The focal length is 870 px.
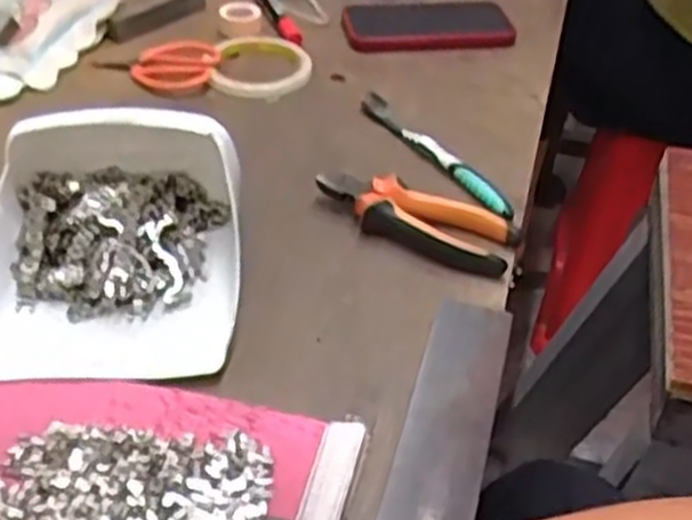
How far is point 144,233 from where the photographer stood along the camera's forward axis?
22.42 inches

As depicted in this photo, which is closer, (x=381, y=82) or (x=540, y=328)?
(x=381, y=82)

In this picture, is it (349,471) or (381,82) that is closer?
(349,471)

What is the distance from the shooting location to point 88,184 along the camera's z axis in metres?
0.603

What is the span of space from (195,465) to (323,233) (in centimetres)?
22.4

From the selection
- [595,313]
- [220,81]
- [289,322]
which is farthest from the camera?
[595,313]

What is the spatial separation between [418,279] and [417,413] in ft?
0.384

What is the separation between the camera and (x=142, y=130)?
0.574 meters

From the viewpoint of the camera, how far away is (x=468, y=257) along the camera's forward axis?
1.950ft

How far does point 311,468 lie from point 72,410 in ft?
0.448

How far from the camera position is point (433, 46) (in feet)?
2.818

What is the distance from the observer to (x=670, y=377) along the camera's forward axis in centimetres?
58.6

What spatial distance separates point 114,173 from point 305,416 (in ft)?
0.777

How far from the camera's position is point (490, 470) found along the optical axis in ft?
3.736

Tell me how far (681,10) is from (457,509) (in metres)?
0.900

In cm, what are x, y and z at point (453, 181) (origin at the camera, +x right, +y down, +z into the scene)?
(8.5, -6.2, 68.3)

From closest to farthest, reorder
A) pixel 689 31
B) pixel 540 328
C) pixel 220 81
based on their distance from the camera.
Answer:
pixel 220 81 < pixel 689 31 < pixel 540 328

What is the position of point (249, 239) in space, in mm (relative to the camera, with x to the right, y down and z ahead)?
(-65, -14, 601)

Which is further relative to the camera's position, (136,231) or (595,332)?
(595,332)

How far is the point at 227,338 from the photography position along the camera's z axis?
1.720 ft

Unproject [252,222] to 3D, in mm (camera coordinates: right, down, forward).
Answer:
(-65, -26, 620)

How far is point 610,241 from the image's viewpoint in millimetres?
1490

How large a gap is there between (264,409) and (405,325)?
116 mm
